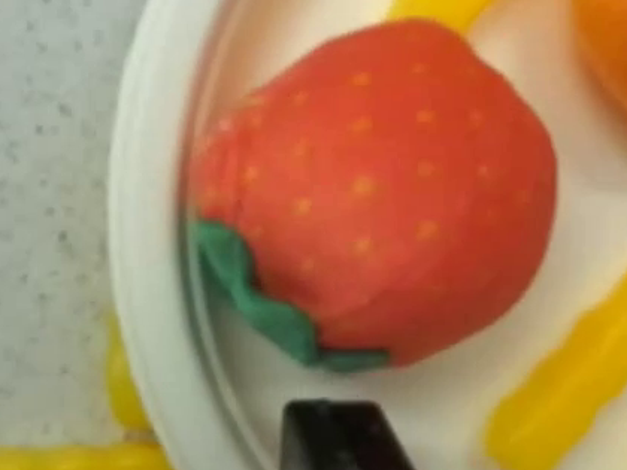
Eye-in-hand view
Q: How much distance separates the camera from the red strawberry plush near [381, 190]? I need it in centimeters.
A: Approximately 15.7 cm.
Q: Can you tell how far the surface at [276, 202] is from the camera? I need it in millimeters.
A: Approximately 159 mm.
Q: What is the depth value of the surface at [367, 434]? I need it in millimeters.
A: Approximately 154 mm.
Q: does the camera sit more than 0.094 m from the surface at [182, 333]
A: Yep.
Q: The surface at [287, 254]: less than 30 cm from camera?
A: Yep.
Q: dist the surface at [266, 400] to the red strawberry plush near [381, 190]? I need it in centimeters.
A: Approximately 5.3 cm.
